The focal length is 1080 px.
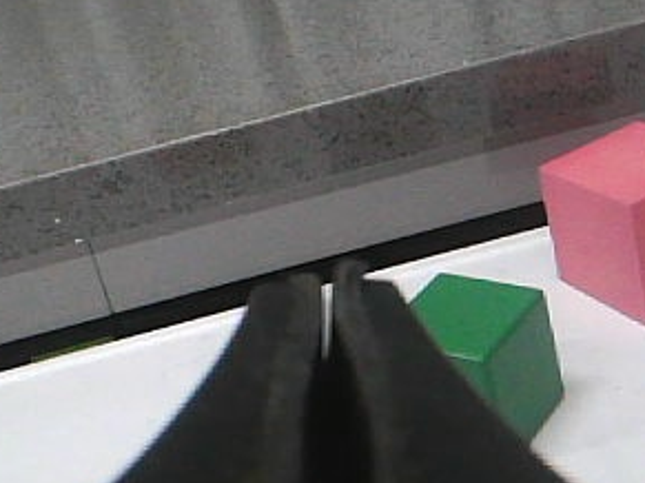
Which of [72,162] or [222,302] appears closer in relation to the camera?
[72,162]

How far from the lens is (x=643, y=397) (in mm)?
436

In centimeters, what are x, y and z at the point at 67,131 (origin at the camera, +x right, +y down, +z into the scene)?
(-13.8, -5.9, 58.6)

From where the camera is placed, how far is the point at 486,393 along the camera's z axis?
1.311ft

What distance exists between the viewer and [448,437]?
0.283ft

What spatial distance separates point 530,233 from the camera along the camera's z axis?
568 millimetres

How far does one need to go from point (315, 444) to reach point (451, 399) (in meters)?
0.017

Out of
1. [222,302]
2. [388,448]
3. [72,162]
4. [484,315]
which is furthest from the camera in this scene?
[222,302]

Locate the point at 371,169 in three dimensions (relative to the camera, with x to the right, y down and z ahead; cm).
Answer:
(2.5, -3.6, 55.0)

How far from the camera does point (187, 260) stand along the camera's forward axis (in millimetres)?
571

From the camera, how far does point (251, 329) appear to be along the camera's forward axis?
0.363 feet

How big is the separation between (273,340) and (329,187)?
447 mm

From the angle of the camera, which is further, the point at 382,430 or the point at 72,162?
the point at 72,162

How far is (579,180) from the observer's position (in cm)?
47.6

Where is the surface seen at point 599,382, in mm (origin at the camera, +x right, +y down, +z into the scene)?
(112, 56, 451)

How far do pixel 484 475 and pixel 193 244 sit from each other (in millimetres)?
492

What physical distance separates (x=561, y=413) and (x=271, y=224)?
18.9cm

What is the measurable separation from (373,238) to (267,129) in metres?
0.088

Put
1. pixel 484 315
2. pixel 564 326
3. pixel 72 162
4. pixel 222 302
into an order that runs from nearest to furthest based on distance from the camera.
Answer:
pixel 484 315 < pixel 564 326 < pixel 72 162 < pixel 222 302

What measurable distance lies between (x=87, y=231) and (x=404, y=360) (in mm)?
466

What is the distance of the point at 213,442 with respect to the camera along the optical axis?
3.42 inches

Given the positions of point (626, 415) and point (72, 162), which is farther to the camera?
point (72, 162)

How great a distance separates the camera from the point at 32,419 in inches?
20.88
